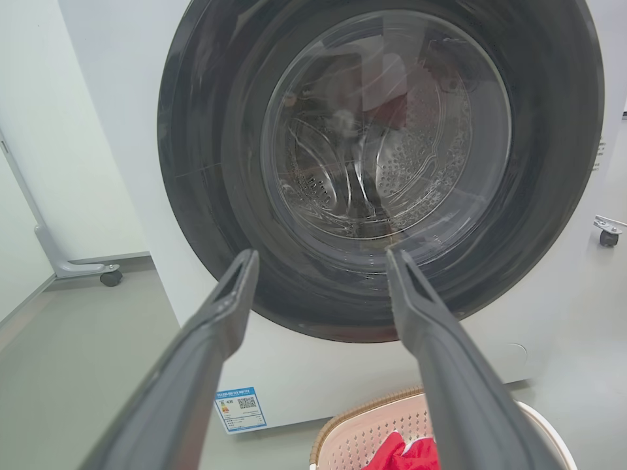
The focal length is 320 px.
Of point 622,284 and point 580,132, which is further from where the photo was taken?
point 622,284

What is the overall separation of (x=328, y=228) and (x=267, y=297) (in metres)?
0.12

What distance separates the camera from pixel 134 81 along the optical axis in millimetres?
317

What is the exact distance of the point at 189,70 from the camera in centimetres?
30.0

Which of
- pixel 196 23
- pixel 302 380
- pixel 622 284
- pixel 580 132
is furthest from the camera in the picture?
pixel 622 284

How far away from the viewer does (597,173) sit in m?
0.40

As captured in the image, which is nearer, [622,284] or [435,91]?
[435,91]

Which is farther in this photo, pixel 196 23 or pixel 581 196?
pixel 581 196

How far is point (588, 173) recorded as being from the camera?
1.248 feet

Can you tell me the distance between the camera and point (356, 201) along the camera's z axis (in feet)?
1.44

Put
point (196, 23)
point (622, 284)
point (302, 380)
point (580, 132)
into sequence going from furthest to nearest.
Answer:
point (622, 284) > point (302, 380) > point (580, 132) > point (196, 23)

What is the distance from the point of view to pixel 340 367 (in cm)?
51.2

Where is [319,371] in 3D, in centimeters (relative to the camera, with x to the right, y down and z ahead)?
(1.0, 22.5, 51.3)

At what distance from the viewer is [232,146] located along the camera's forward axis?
1.134 ft

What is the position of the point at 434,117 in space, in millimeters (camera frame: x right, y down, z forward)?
(152, -148, 401)

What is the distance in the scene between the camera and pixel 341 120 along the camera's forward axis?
0.39 m

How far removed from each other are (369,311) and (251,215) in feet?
0.67

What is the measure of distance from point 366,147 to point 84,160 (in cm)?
102.0

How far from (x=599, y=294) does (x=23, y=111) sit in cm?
176.9

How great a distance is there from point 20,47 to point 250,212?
101.1 cm

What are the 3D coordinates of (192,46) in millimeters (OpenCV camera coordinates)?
(-108, -169, 289)

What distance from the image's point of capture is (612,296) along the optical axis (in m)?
0.83

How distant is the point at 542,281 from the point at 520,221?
12.8 centimetres
